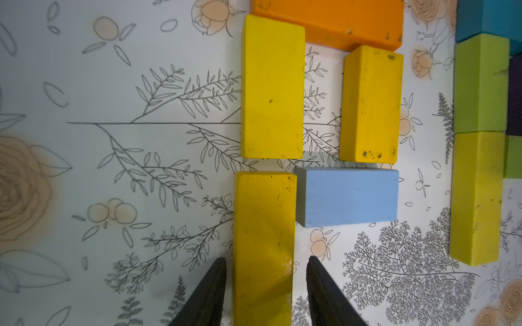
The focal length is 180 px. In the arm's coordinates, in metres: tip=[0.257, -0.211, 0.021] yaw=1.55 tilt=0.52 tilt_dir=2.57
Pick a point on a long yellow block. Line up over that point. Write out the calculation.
Long yellow block: at (265, 190)
Spot straight below the gripper: (263, 265)
Gap right in the picture ≈ -0.002 m
Gap up in the picture ≈ 0.038 m
Picture right, in the arm's axes = (cos(yaw), sin(yaw)) = (cos(1.55), sin(1.55)) = (0.021, 1.000)
Picture up, in the arm's axes = (-sin(yaw), cos(yaw)) = (-1.000, 0.021)
Move = gap right × picture right + gap up × picture up = -0.002 × (0.021, 1.000) + 0.038 × (-1.000, 0.021) = (-0.038, -0.001) m
New position = tip + move = (0.257, -0.211) + (-0.038, -0.001) = (0.219, -0.212) m
Length of the move = √((-0.038)² + (-0.001)²) = 0.038 m
Already lined up (within 0.02 m)? 0.038 ≥ 0.02, so no
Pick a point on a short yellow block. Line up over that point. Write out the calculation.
Short yellow block: at (370, 114)
Spot straight below the gripper: (263, 265)
Gap right in the picture ≈ 0.058 m
Gap up in the picture ≈ 0.074 m
Picture right, in the arm's axes = (cos(yaw), sin(yaw)) = (cos(1.55), sin(1.55)) = (0.021, 1.000)
Picture up, in the arm's axes = (-sin(yaw), cos(yaw)) = (-1.000, 0.021)
Move = gap right × picture right + gap up × picture up = 0.058 × (0.021, 1.000) + 0.074 × (-1.000, 0.021) = (-0.073, 0.060) m
New position = tip + move = (0.257, -0.211) + (-0.073, 0.060) = (0.184, -0.151) m
Length of the move = √((-0.073)² + 0.060²) = 0.094 m
Already lined up (within 0.02 m)? 0.094 ≥ 0.02, so no
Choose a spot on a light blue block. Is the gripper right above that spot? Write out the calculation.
Light blue block: at (341, 196)
Spot straight below the gripper: (263, 265)
Gap right in the picture ≈ 0.041 m
Gap up in the picture ≈ 0.033 m
Picture right, in the arm's axes = (cos(yaw), sin(yaw)) = (cos(1.55), sin(1.55)) = (0.021, 1.000)
Picture up, in the arm's axes = (-sin(yaw), cos(yaw)) = (-1.000, 0.021)
Move = gap right × picture right + gap up × picture up = 0.041 × (0.021, 1.000) + 0.033 × (-1.000, 0.021) = (-0.032, 0.042) m
New position = tip + move = (0.257, -0.211) + (-0.032, 0.042) = (0.225, -0.169) m
Length of the move = √((-0.032)² + 0.042²) = 0.053 m
Lined up (within 0.02 m)? 0.053 ≥ 0.02, so no
